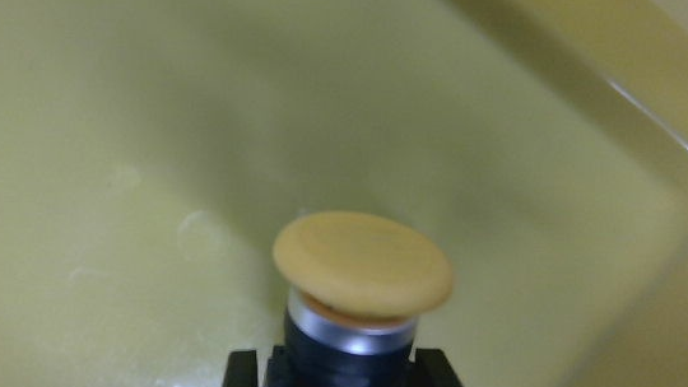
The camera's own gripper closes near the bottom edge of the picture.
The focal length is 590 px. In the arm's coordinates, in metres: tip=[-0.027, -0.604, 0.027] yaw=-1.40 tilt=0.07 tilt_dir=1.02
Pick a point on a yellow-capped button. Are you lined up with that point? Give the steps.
Yellow-capped button: at (367, 266)
Where the gripper would land: (334, 353)
Offset right in the picture ≈ 0.008 m
Offset up in the picture ≈ 0.039 m
Picture right, in the arm's axes = (cos(yaw), sin(yaw)) = (cos(-1.40), sin(-1.40)) = (0.170, -0.985)
Picture up, in the arm's axes = (-sin(yaw), cos(yaw)) = (0.985, 0.170)
Move = offset right × picture right + offset up × picture up = 0.008 × (0.170, -0.985) + 0.039 × (0.985, 0.170) = (0.040, -0.001) m
New position = tip + move = (-0.027, -0.604) + (0.040, -0.001) = (0.013, -0.605) m
Distance to move = √(0.040² + (-0.001)²) = 0.040 m
Lined up (within 0.02 m)? 0.040 ≥ 0.02, so no
